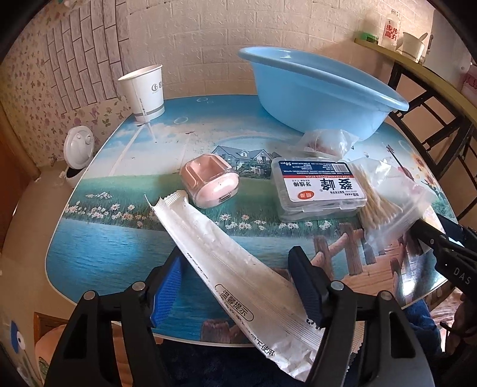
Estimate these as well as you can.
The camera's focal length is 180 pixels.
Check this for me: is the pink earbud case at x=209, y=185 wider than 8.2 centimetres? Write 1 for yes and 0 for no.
0
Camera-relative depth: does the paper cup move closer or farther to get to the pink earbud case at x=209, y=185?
Closer
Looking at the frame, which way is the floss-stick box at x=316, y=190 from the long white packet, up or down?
Up
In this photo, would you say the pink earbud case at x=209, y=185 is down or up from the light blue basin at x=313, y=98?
Down
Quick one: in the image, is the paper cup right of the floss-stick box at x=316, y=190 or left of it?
Left
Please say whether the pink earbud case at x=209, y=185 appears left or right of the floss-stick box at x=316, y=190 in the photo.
Left
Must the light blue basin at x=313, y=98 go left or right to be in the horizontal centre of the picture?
Left
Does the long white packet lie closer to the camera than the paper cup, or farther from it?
Closer
